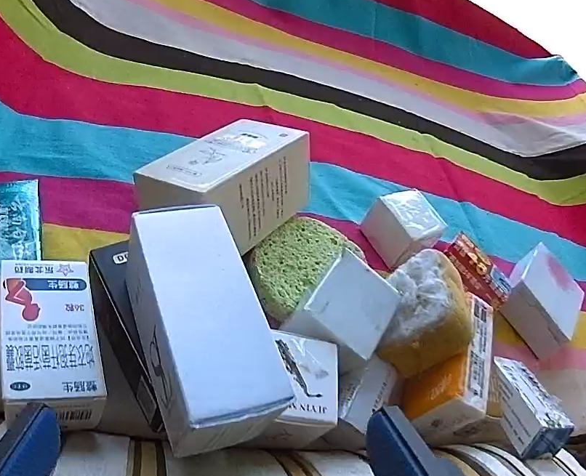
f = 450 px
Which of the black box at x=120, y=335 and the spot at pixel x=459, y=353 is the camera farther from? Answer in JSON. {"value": "spot at pixel x=459, y=353"}
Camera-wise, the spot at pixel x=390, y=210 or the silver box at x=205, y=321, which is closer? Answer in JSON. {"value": "silver box at x=205, y=321"}
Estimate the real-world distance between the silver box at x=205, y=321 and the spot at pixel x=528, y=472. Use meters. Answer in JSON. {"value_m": 0.188}
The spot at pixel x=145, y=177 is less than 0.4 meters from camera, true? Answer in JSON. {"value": true}
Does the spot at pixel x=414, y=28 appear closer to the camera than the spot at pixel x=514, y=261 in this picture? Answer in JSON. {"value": false}
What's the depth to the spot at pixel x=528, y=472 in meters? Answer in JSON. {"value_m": 0.189}
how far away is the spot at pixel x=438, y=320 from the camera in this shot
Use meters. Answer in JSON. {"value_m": 0.205}
